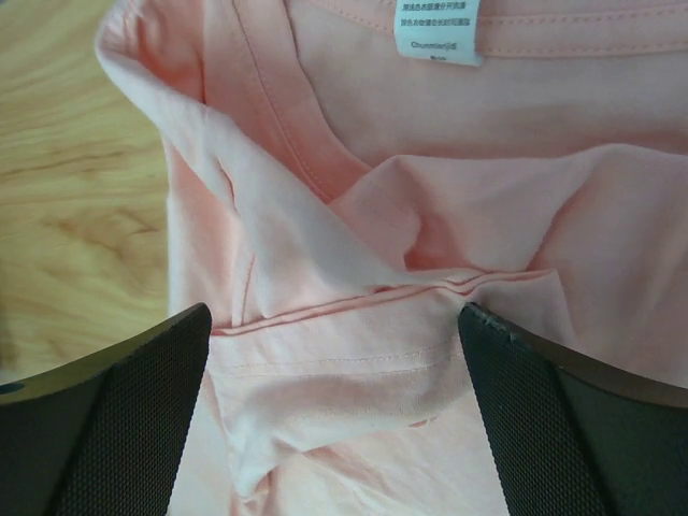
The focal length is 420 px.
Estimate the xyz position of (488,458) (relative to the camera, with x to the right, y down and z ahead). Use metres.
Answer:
(0.057, 0.077, 0.156)

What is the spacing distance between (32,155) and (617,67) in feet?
1.056

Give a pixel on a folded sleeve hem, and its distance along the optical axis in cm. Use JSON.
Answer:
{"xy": [354, 354], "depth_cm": 15.7}

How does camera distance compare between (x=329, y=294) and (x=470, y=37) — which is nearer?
(x=470, y=37)

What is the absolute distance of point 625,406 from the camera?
0.064m

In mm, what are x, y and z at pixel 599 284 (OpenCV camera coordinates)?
(76, 8, 120)

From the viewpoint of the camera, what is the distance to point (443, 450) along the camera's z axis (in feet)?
0.540

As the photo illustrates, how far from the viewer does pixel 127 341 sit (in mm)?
103

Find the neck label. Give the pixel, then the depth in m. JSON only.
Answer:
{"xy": [438, 31], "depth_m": 0.124}

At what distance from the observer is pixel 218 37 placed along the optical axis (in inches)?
6.48

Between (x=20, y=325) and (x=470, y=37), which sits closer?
(x=470, y=37)

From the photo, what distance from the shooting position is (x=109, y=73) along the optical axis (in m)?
0.165

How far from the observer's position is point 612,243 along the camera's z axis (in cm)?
11.6

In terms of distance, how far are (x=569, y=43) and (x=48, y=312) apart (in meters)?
0.384

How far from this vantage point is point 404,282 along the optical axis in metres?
0.140

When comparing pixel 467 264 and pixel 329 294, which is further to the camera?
pixel 329 294

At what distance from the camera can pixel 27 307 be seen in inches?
13.78

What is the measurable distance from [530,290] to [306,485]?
0.155 meters

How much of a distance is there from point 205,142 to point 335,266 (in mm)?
71
